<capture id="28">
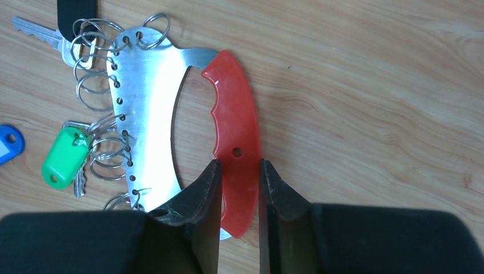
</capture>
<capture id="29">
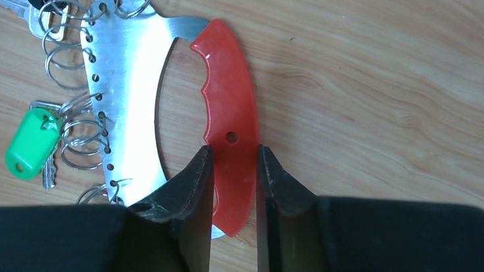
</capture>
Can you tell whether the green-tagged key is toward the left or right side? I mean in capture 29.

Left

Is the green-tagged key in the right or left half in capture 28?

Left

